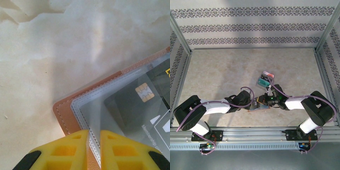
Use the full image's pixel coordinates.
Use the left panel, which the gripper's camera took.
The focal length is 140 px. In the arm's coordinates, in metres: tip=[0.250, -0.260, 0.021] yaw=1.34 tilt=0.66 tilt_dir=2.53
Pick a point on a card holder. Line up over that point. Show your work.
Card holder: at (62, 113)
Where the gripper would land: (93, 136)
Gap right in the image ≈ -0.021 m
Gap up in the image ≈ 0.016 m
Image right, in the arm's axes = (cos(yaw), sin(yaw)) = (cos(1.34), sin(1.34)) = (0.229, 0.973)
Image up, in the arm's axes = (-sin(yaw), cos(yaw)) = (-0.973, 0.229)
Move = gap right · image right + gap up · image up = -0.021 · (0.229, 0.973) + 0.016 · (-0.973, 0.229) = (-0.020, -0.017) m
Target = tip + move = (0.250, -0.260) + (-0.020, -0.017) = (0.230, -0.277) m
Length of the move = √((-0.020)² + (-0.017)²) = 0.026 m
Lined up before moving (within 0.02 m)? 0.026 ≥ 0.02, so no
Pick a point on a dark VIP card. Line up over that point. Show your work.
Dark VIP card: at (148, 106)
Where the gripper would land: (93, 136)
Gap right in the image ≈ 0.037 m
Gap up in the image ≈ 0.021 m
Image right, in the arm's axes = (cos(yaw), sin(yaw)) = (cos(1.34), sin(1.34)) = (0.229, 0.973)
Image up, in the arm's axes = (-sin(yaw), cos(yaw)) = (-0.973, 0.229)
Move = gap right · image right + gap up · image up = 0.037 · (0.229, 0.973) + 0.021 · (-0.973, 0.229) = (-0.012, 0.041) m
Target = tip + move = (0.250, -0.260) + (-0.012, 0.041) = (0.238, -0.219) m
Length of the move = √((-0.012)² + 0.041²) = 0.043 m
Lined up before moving (within 0.02 m)? 0.043 ≥ 0.02, so no
